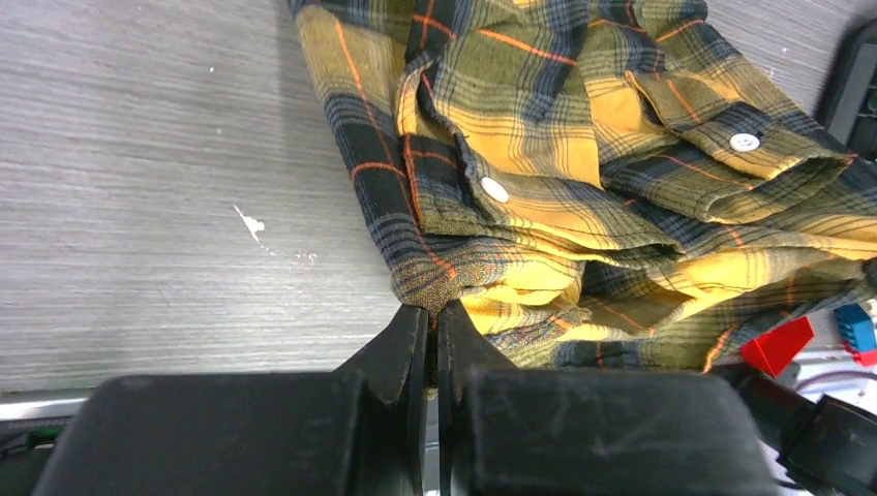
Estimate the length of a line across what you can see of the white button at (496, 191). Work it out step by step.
Actual span: about 1.3 cm
Endpoints: (482, 177), (506, 201)
Span in pixels = sqrt((506 - 482)^2 + (201 - 177)^2) = 34 px
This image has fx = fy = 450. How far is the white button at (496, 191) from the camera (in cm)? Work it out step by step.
Depth = focal length * actual span / span in pixels = 450 * 1.3 / 34 = 17.2 cm
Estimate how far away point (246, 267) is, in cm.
25.9
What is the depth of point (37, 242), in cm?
21.6
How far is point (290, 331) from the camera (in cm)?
28.0
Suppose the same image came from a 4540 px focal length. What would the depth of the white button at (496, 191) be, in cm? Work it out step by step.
Depth = focal length * actual span / span in pixels = 4540 * 1.3 / 34 = 173.6 cm
